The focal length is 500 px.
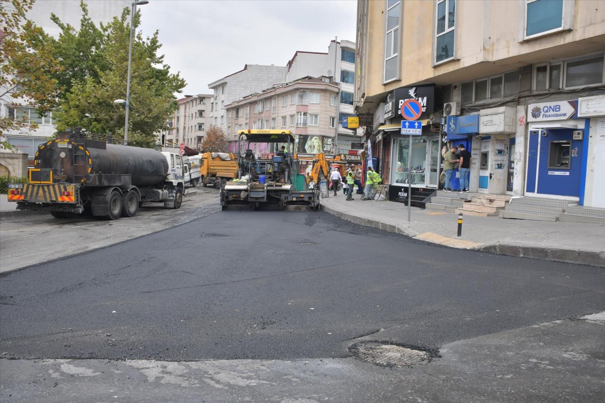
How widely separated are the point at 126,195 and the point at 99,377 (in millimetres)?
14773

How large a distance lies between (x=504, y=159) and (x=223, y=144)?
58.9 meters

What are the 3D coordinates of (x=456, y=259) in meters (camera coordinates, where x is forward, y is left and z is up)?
(9.18, -2.86, -1.08)

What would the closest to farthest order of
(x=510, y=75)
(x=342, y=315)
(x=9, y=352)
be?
1. (x=9, y=352)
2. (x=342, y=315)
3. (x=510, y=75)

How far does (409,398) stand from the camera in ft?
11.9

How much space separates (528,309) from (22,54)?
17.4 meters

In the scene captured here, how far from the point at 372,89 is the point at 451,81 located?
5.41 m

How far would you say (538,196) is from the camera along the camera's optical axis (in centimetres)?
1475

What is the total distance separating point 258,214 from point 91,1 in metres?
42.1

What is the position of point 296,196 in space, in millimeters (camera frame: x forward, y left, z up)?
(19938, 256, 218)

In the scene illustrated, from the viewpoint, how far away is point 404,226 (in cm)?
1330

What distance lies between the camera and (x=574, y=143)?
1382 cm

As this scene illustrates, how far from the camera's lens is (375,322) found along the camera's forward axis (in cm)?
546

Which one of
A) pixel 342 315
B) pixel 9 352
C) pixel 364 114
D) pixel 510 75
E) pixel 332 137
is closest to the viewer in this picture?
pixel 9 352

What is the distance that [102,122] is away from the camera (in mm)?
31453

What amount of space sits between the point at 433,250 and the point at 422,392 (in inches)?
265

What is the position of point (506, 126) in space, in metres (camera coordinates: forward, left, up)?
(15.30, -6.31, 2.33)

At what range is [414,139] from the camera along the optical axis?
72.0 ft

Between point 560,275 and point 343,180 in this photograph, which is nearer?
point 560,275

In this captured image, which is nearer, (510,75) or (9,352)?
(9,352)

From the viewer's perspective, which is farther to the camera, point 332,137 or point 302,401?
point 332,137

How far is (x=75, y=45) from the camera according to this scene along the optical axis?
115 ft

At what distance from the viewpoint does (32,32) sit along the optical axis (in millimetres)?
17125
